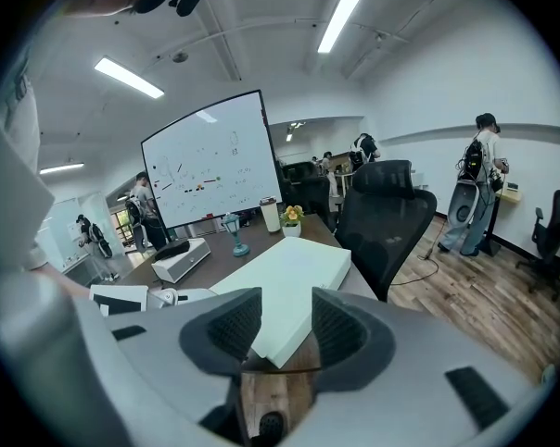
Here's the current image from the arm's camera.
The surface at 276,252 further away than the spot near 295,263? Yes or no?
yes
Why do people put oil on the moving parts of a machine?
Oil reduces friction between the moving parts, so they run smoothly and wear out more slowly.
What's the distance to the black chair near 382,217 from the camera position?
56.6 cm
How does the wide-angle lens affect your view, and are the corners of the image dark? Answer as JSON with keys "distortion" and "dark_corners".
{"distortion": "fisheye curving", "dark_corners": true}
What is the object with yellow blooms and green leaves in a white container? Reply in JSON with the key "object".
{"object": "potted plant"}
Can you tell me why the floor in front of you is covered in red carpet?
The floor isn't red carpet; it has a brown wood-look surface.
